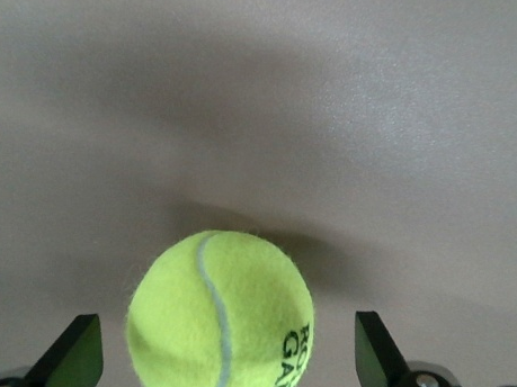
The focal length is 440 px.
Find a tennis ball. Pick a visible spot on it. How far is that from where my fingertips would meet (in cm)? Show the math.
Where the fingertips would meet: pixel (228, 321), depth ≈ 16.4 cm
Tennis ball: pixel (221, 317), depth ≈ 13.3 cm
Forward = object depth - fingertip depth = 13.3 - 16.4 = -3.1 cm
Right of the fingertips ≈ 0.0 cm
Down from the fingertips ≈ -1.2 cm
Total distance = √(forward² + right² + down²) = √((-3.1)² + 0.0² + (-1.2)²) = 3.3 cm
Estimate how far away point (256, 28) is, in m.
0.170
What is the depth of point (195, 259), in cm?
14.5
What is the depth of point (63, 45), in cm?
17.3
